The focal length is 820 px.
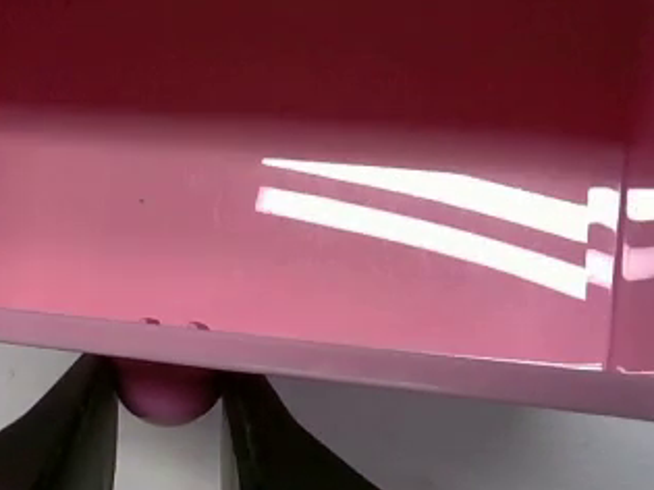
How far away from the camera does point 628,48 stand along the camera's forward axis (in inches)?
6.65

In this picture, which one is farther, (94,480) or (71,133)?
(71,133)

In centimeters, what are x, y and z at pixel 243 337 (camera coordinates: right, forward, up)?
(-1.0, 9.7, -1.1)

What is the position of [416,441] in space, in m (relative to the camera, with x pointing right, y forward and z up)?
(0.025, 0.238, -0.057)

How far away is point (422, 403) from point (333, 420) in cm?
2.7

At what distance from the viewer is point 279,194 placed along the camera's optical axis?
17.6 cm

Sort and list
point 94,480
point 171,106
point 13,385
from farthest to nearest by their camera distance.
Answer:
point 13,385 > point 171,106 > point 94,480

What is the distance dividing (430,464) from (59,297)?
0.12m

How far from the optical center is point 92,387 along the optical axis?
0.12 meters

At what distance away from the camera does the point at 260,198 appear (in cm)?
17.7

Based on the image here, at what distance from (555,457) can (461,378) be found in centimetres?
15.4

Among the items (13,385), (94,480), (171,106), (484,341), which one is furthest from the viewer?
(13,385)

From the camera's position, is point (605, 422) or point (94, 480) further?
point (605, 422)

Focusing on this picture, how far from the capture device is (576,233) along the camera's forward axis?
0.17 meters

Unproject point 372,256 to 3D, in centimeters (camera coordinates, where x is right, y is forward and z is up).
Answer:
(0.9, 17.0, -0.2)

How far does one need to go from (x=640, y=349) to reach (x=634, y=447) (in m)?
0.12

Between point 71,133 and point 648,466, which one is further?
point 648,466

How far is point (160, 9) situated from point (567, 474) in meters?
0.16

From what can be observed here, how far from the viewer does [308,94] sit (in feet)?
0.59

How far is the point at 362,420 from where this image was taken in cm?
24.2

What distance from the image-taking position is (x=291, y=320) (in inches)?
6.60

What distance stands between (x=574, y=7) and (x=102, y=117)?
0.10m

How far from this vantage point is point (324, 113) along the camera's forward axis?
178 mm
